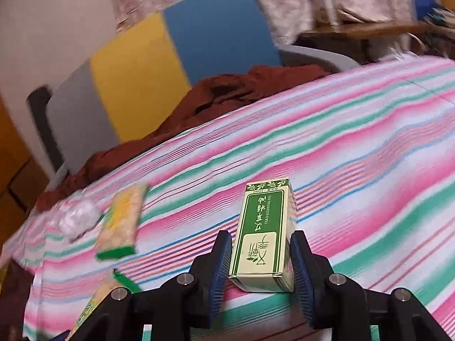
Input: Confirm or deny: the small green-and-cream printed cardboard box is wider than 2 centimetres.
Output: Yes
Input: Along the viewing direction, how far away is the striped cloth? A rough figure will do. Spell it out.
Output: Fifteen centimetres
